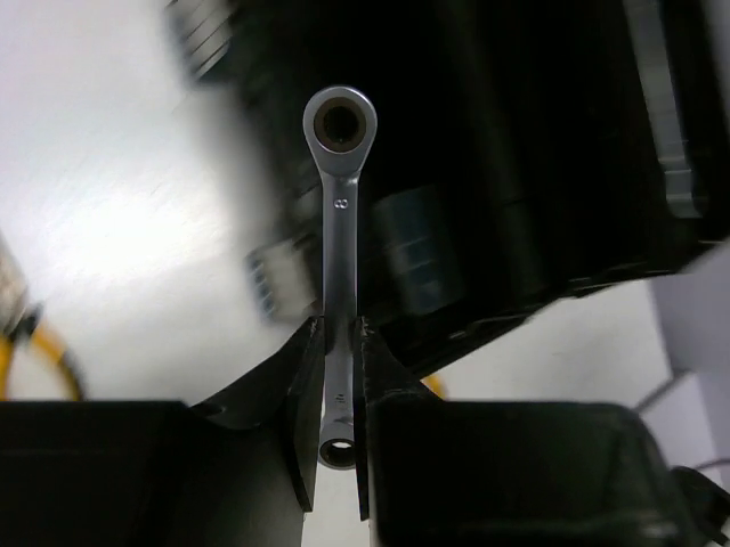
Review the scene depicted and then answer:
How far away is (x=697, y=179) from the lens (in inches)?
14.63

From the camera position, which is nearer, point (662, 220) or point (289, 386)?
point (289, 386)

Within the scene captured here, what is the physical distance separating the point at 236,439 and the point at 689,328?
86.3 centimetres

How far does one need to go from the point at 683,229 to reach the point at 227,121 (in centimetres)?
40.1

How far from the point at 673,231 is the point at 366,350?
357 millimetres

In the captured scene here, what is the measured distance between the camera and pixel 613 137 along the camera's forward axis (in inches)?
13.33

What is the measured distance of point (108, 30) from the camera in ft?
1.190

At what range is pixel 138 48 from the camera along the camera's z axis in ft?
1.221

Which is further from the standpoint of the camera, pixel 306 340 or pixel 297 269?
pixel 297 269

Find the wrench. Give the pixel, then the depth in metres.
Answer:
[339, 217], 0.129 metres

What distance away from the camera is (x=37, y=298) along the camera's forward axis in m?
0.333

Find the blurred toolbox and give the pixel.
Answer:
(514, 171)

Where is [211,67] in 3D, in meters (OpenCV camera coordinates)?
(-0.122, -0.178, 0.376)

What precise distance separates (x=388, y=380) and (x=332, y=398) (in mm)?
73

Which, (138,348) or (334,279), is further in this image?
(138,348)

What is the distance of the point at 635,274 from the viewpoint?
0.357 meters

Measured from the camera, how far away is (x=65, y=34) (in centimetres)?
34.8

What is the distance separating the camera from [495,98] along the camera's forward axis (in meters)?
0.357

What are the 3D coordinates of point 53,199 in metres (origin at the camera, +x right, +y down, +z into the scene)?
(-0.233, -0.060, 0.340)
